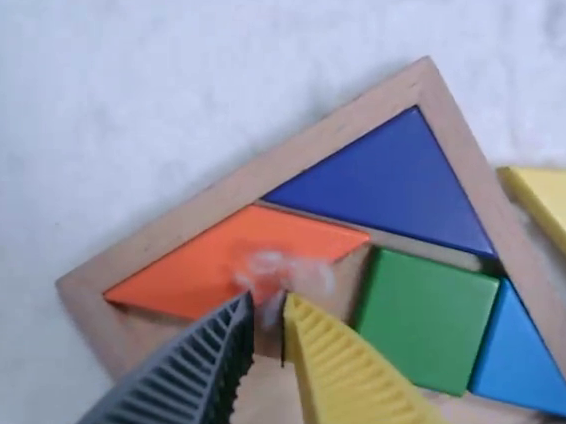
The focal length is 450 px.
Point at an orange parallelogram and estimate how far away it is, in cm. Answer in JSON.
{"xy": [210, 264], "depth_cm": 12.4}
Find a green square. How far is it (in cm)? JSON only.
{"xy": [424, 320], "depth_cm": 12.4}
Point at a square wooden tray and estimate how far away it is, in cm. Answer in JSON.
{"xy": [240, 194], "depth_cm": 12.2}
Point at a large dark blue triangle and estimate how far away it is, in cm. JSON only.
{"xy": [389, 184], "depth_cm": 12.0}
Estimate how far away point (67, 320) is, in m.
0.134
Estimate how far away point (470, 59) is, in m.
0.128
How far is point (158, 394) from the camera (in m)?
0.088
